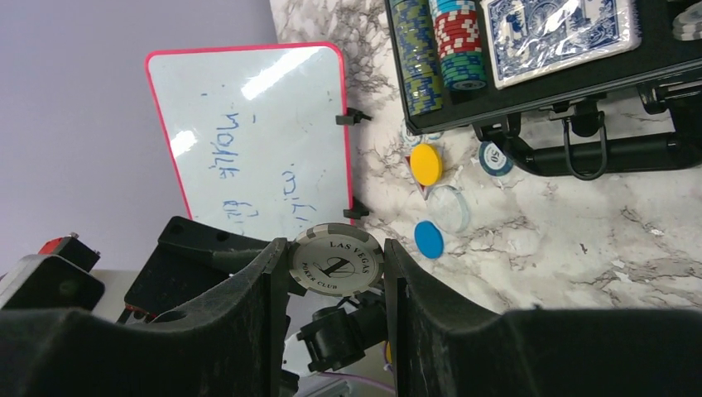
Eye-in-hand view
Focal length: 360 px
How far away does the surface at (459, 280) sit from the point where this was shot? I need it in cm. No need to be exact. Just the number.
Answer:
44
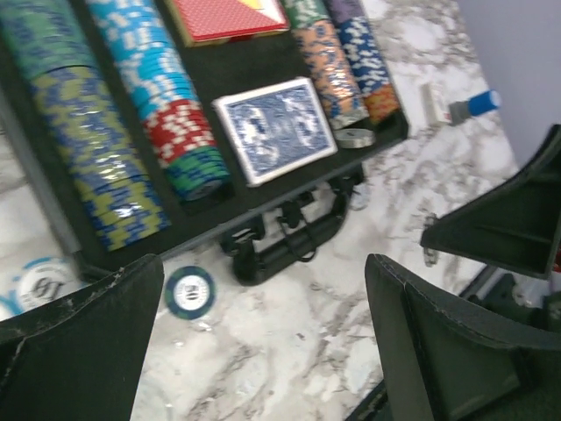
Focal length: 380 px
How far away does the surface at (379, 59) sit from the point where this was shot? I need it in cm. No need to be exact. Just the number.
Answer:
36
